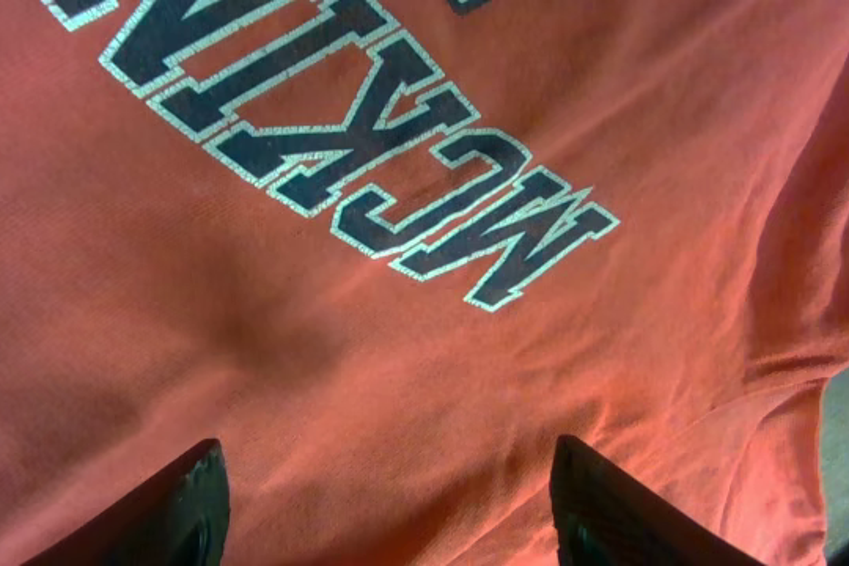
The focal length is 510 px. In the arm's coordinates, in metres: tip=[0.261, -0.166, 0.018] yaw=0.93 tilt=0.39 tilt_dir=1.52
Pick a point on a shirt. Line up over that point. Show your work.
Shirt: at (359, 362)
Where the gripper would land: (351, 400)
Gap right in the image: about 0.003 m
Gap up in the image: about 0.010 m
Image right, in the arm's axes = (cos(yaw), sin(yaw)) = (cos(0.93), sin(0.93)) = (0.598, 0.802)
Image up, in the arm's axes = (-sin(yaw), cos(yaw)) = (-0.802, 0.598)
Move = gap right * image right + gap up * image up = 0.003 * (0.598, 0.802) + 0.010 * (-0.802, 0.598) = (-0.006, 0.008) m
New position = tip + move = (0.261, -0.166) + (-0.006, 0.008) = (0.255, -0.158) m
Length of the move = sqrt((-0.006)^2 + 0.008^2) = 0.010 m
Already lined up (within 0.02 m)? 0.010 < 0.02, so yes
